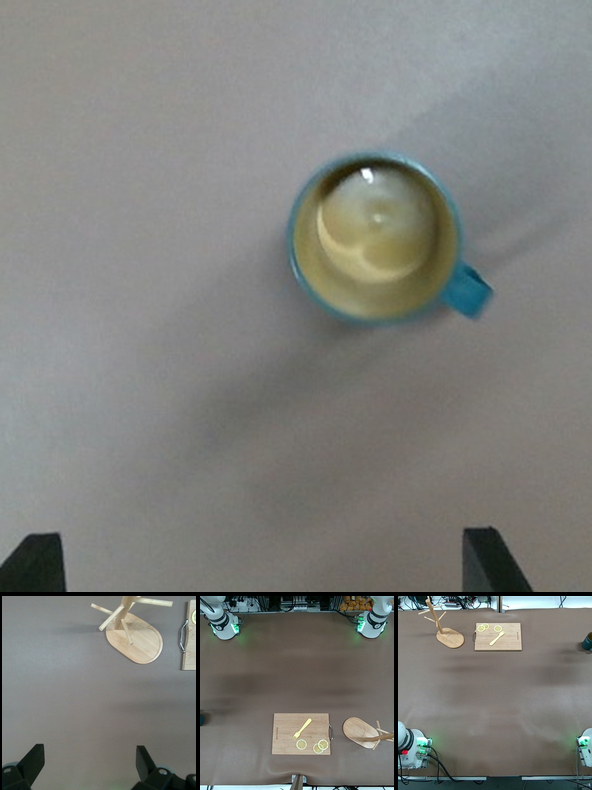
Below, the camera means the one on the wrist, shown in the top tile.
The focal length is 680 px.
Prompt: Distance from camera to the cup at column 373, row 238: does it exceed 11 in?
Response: yes

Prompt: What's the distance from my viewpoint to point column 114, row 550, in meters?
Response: ~0.483 m

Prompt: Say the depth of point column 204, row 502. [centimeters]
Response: ~46.7 cm

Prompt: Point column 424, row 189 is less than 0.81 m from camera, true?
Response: yes

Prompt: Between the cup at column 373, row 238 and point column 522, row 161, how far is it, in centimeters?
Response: ~9.9 cm

